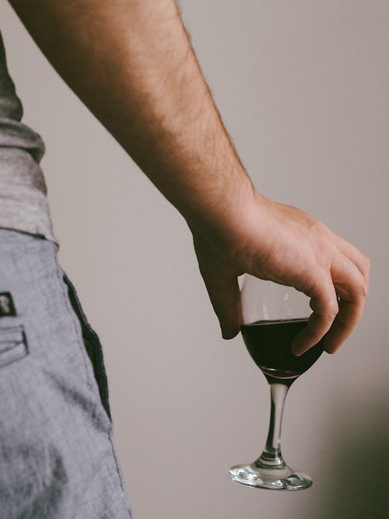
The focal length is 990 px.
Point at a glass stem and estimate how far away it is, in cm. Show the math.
Pixel: (275, 429)
Endpoints: (270, 468), (279, 383)
Apparent span = √((279 − 270)² + (468 − 383)²) = 85 px
Real span ≈ 6.5 cm
Depth = focal length × real span ÷ apparent span = 990 × 6.5 ÷ 85 = 75.7 cm
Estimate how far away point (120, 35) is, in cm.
58.0
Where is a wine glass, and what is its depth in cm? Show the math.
Pixel: (278, 369)
Endpoints: (273, 489), (275, 283)
Apparent span = √((275 − 273)² + (489 − 283)²) = 206 px
Real span ≈ 15.3 cm
Depth = focal length × real span ÷ apparent span = 990 × 15.3 ÷ 206 = 73.5 cm
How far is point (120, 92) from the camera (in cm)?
58.9
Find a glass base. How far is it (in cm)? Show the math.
Pixel: (269, 477)
Endpoints: (227, 472), (311, 482)
Apparent span = √((311 − 227)² + (482 − 472)²) = 85 px
Real span ≈ 6.3 cm
Depth = focal length × real span ÷ apparent span = 990 × 6.3 ÷ 85 = 73.4 cm
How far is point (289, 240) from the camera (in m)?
0.67
